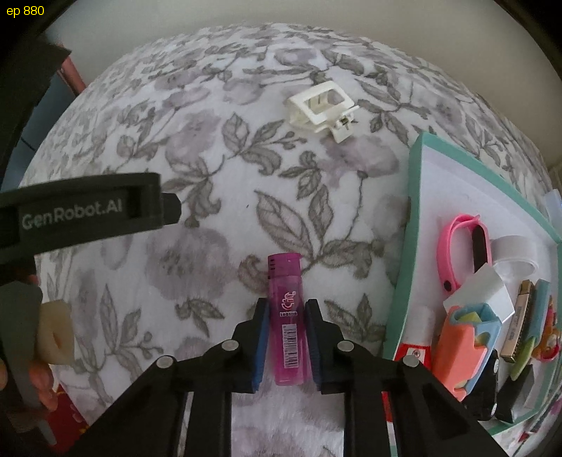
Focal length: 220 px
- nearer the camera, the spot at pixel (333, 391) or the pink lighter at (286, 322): the spot at pixel (333, 391)
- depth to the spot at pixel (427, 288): 4.9 inches
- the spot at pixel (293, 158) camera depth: 6.3 inches
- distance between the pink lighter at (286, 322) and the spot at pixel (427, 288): 3.9 inches
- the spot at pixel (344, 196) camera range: 5.9 inches
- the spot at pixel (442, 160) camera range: 5.6 inches
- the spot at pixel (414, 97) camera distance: 7.1 inches
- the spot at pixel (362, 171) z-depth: 6.1 inches
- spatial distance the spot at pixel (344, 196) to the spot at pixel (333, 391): 4.9 inches
